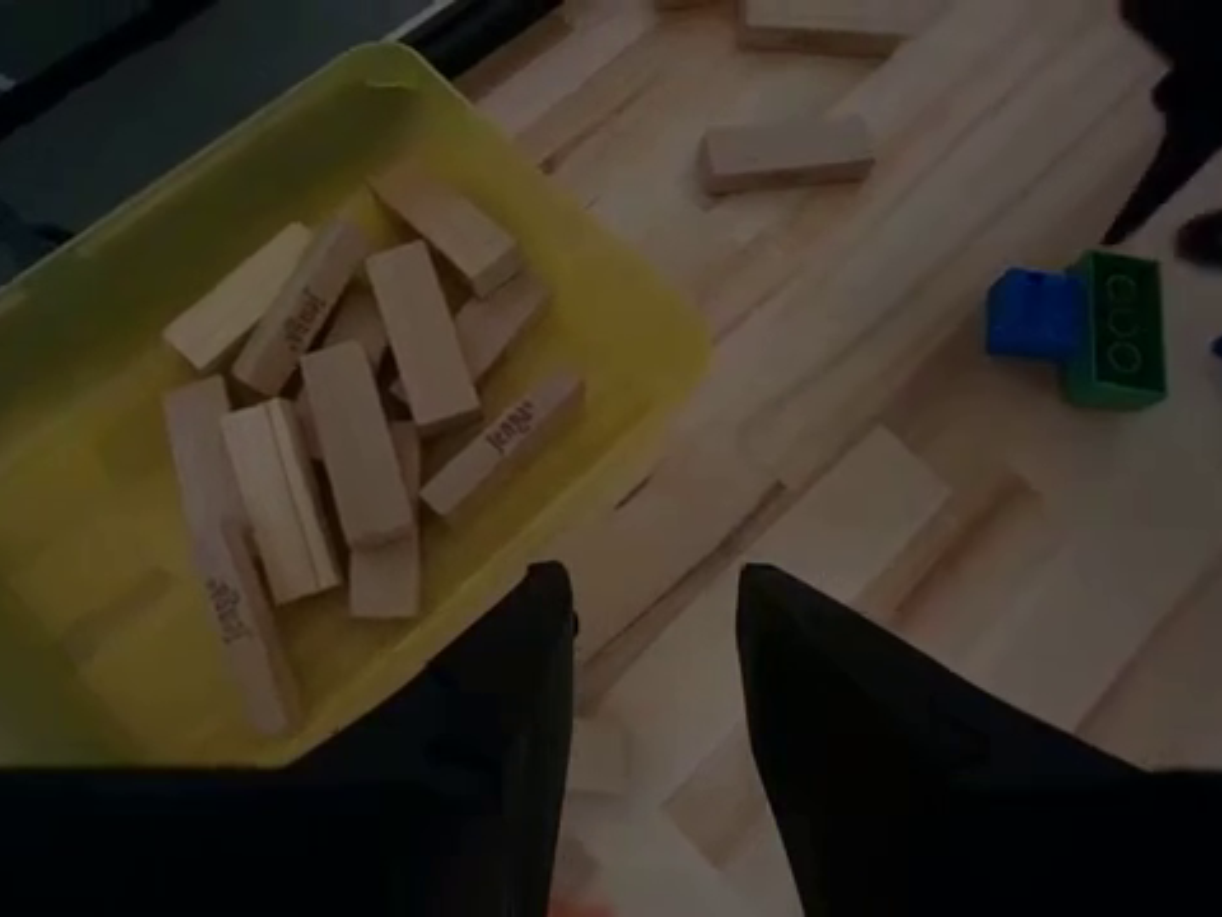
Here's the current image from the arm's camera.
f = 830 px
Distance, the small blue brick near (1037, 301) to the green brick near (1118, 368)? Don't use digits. four centimetres
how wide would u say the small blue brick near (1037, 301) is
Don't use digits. four centimetres
